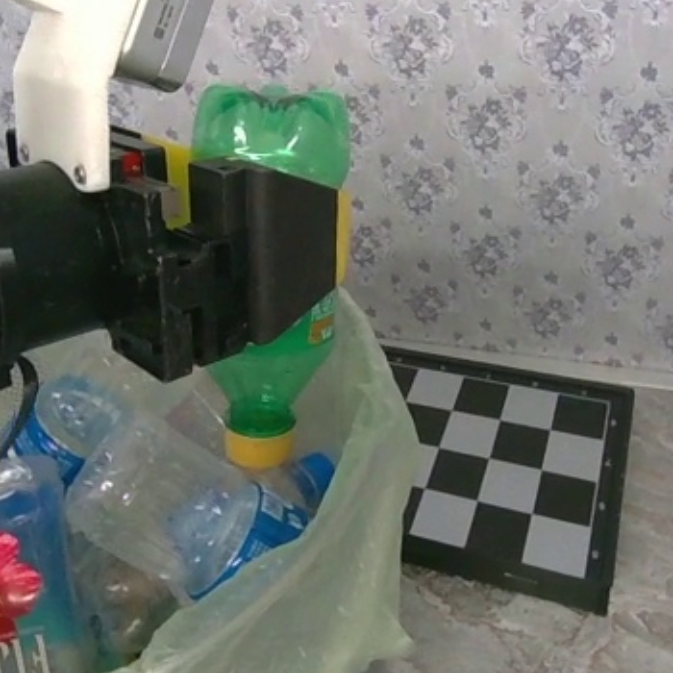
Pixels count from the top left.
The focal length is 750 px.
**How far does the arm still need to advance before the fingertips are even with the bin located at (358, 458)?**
16.0 cm

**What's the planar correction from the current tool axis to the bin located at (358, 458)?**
right: 0.6 cm / down: 10.8 cm

